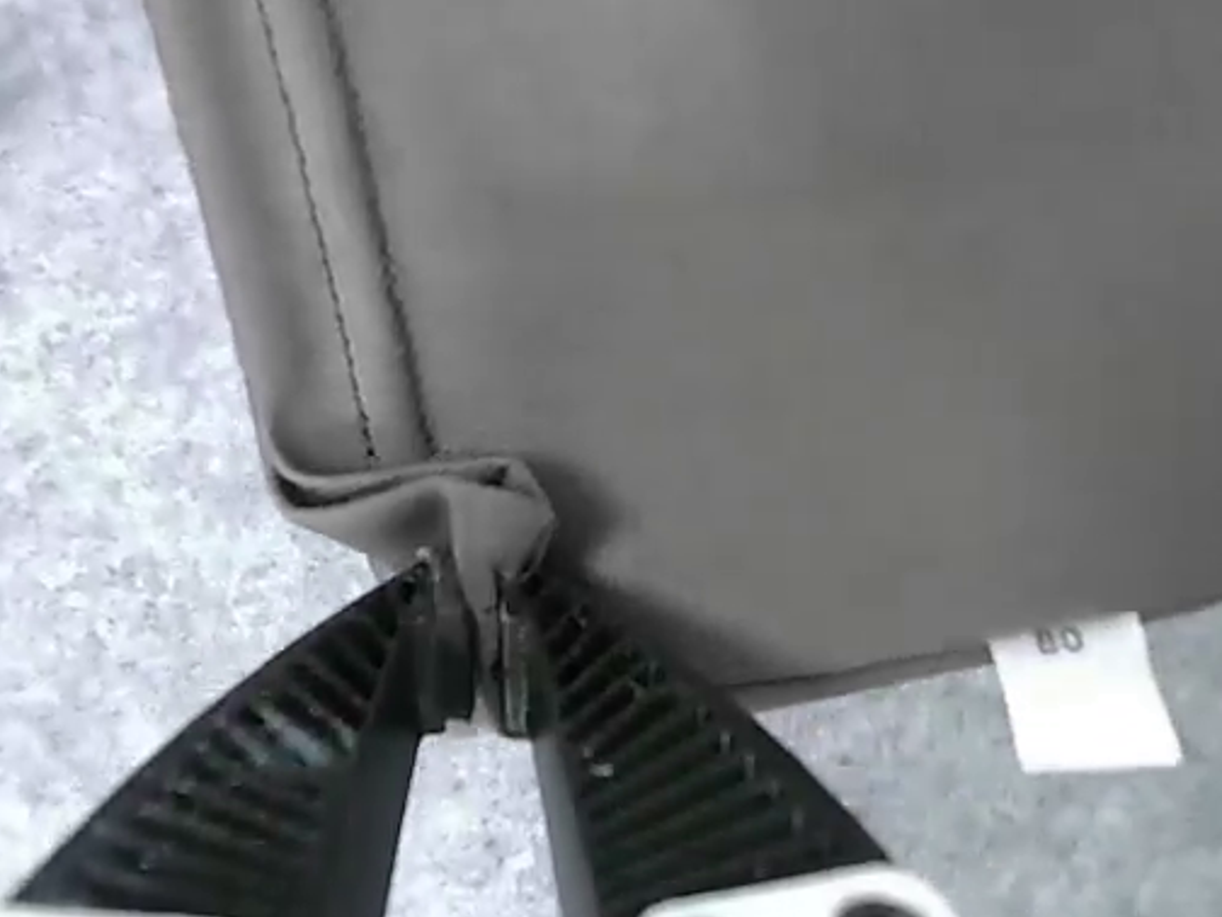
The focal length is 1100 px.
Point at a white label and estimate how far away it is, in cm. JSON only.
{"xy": [1085, 690], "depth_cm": 13.7}
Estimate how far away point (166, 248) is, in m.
0.132
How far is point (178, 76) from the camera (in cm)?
11.9
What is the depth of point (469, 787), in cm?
14.6
